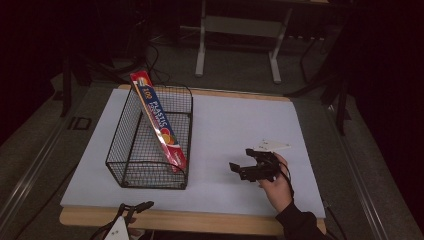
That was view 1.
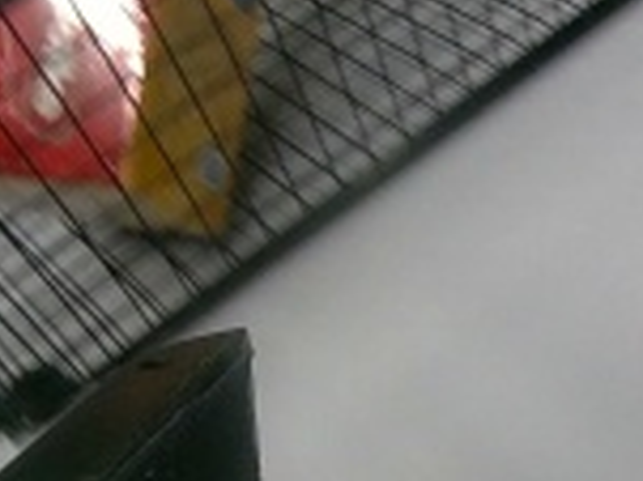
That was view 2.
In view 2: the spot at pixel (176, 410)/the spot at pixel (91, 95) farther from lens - The spot at pixel (91, 95).
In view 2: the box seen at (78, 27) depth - 25 centimeters.
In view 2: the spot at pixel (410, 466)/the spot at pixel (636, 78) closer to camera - The spot at pixel (410, 466).
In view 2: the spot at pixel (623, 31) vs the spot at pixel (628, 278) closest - The spot at pixel (628, 278).
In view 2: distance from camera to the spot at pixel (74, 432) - 8 centimeters.
